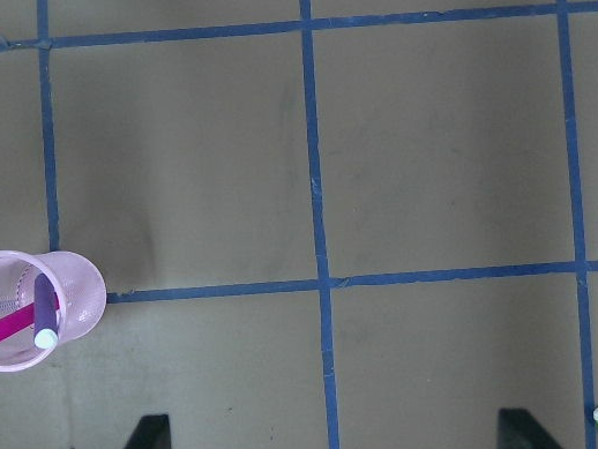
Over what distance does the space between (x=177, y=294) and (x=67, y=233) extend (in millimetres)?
116

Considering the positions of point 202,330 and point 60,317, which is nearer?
point 60,317

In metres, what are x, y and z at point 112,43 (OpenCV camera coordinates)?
(-0.172, -0.167, 0.495)

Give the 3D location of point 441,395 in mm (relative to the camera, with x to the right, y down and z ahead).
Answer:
(131, 158, 495)

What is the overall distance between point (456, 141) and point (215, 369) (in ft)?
1.005

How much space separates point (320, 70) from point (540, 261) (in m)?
0.268

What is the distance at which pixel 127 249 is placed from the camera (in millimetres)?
493

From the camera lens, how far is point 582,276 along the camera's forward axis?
498 millimetres

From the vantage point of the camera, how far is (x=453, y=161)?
0.498m

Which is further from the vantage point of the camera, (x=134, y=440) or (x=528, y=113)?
(x=528, y=113)

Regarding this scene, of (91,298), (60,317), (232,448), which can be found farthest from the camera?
(232,448)

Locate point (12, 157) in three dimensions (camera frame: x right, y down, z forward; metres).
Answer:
(-0.265, -0.062, 0.493)

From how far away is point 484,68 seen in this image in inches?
19.64

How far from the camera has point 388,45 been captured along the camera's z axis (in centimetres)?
49.8

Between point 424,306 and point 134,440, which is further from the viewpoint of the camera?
point 424,306

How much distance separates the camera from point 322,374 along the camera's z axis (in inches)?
19.45

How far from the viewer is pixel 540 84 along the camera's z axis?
0.499m

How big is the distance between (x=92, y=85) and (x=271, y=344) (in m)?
0.290

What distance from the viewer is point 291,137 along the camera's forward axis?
1.627 ft

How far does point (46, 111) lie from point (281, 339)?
0.992 feet

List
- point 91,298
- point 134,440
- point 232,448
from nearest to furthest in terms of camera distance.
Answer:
point 134,440
point 91,298
point 232,448

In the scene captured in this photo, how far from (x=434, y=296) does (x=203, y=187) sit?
0.235 m

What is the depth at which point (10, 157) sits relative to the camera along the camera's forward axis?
1.616 ft
